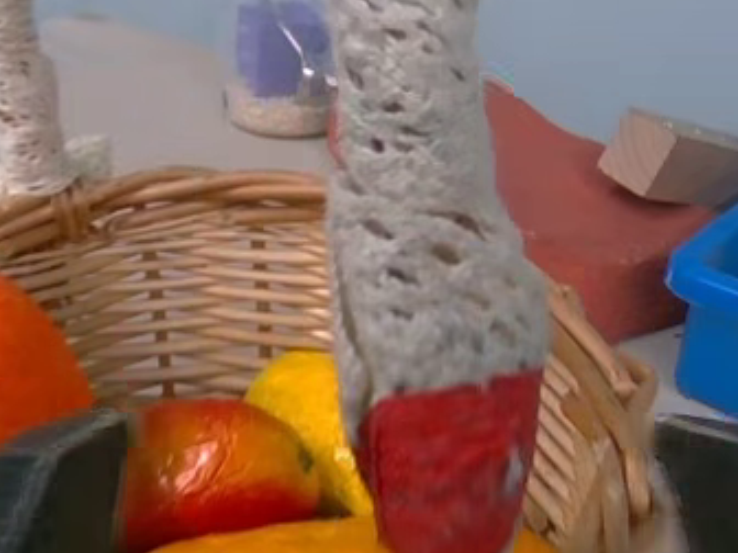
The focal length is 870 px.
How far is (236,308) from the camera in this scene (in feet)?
0.889

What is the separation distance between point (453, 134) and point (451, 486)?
0.031 meters

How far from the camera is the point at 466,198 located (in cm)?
7.8

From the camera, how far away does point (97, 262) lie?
0.250 m

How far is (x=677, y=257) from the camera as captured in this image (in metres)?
0.335

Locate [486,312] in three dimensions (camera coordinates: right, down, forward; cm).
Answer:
(1.0, 0.3, 7.8)

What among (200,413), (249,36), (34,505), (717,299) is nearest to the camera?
(34,505)

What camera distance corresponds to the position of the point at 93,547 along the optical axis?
82 millimetres

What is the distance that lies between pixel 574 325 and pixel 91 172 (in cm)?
13.9

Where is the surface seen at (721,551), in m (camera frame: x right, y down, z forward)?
(0.035, 0.028, 0.087)

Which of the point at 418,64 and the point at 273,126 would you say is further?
the point at 273,126

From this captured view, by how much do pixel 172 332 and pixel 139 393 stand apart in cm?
2.3

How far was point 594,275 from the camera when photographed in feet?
1.212

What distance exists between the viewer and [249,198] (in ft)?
0.829

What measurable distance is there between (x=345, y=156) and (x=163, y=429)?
146 mm

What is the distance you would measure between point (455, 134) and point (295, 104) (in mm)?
510

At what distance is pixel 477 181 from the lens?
0.079 metres

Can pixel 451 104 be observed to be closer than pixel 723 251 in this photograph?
Yes

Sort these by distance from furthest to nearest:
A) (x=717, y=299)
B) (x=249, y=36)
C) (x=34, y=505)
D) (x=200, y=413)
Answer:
(x=249, y=36) > (x=717, y=299) > (x=200, y=413) > (x=34, y=505)

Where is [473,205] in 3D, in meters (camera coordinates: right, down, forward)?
(0.009, -0.006, 0.078)

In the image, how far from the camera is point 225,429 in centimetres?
21.0

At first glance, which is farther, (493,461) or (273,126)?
(273,126)
